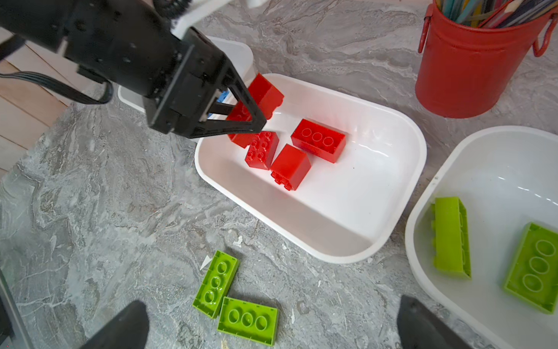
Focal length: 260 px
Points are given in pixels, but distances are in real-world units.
straight-line distance point (379, 15) to point (240, 348): 0.496 meters
point (240, 348) camera distance: 0.277 meters
viewer distance to point (379, 15): 0.428 meters
nearer item, point (317, 83) vs point (469, 147): Point (469, 147)
point (521, 303) to point (317, 83) straight line: 0.337 meters
camera depth of point (45, 340): 0.350 meters
distance camera to point (521, 303): 0.229 meters
